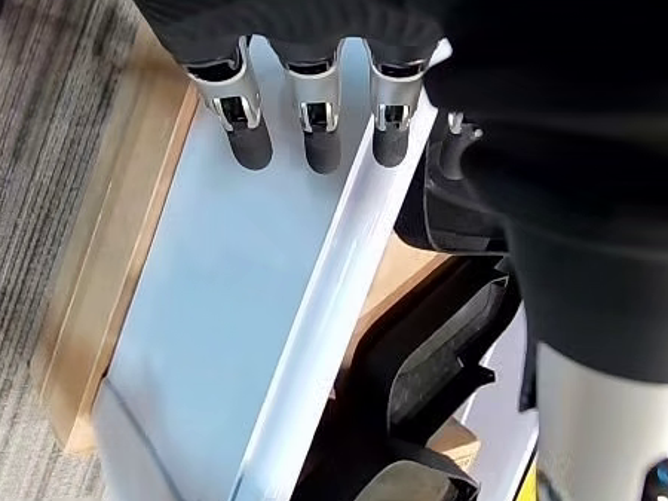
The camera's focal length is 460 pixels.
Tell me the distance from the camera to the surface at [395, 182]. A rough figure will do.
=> 21cm.
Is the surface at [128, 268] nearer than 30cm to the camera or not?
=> No.
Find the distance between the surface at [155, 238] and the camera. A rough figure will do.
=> 44cm.
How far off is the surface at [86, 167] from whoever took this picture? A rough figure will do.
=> 59cm.
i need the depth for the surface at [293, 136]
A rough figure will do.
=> 26cm.
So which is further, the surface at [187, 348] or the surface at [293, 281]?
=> The surface at [187, 348].
